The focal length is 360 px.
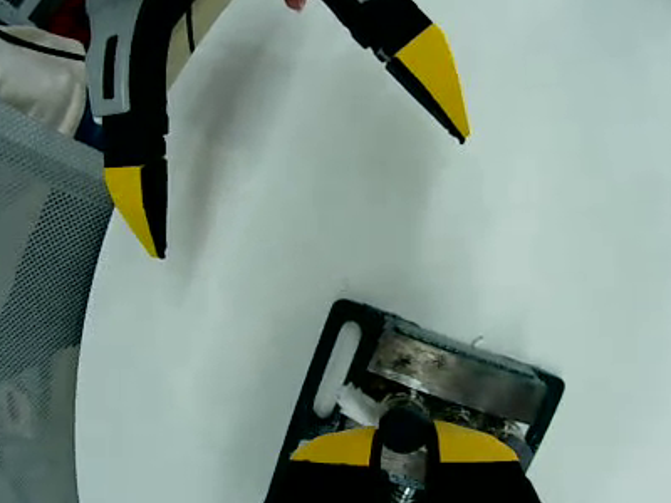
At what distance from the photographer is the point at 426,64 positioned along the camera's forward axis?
0.123 metres

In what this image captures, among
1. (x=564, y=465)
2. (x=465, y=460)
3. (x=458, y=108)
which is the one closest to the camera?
(x=465, y=460)

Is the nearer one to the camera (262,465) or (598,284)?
(598,284)

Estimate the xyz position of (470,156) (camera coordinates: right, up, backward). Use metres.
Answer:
(0.077, 0.056, -0.190)

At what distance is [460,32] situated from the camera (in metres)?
0.201

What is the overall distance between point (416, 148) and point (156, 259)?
7.13 inches

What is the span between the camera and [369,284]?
0.629 ft

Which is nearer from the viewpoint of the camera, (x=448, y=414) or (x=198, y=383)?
(x=448, y=414)

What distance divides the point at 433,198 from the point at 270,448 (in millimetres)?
177

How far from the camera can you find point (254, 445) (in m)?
0.194

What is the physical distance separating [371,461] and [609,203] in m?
0.202

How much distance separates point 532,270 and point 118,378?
289 millimetres

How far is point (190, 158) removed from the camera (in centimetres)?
22.3

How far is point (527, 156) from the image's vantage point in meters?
0.184

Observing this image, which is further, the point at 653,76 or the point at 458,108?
the point at 653,76

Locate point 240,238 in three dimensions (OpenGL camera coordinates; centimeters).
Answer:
(-5.7, 0.8, -20.9)

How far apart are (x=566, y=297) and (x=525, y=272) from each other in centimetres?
3.0

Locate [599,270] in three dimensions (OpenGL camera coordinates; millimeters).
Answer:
(154, -11, -168)

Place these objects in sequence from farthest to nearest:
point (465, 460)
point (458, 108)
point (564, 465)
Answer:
point (564, 465), point (458, 108), point (465, 460)

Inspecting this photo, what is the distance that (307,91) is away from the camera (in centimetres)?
21.3

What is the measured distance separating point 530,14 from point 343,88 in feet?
0.518

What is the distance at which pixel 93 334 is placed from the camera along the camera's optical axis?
227 mm

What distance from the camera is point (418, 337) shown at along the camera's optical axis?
5.74 inches
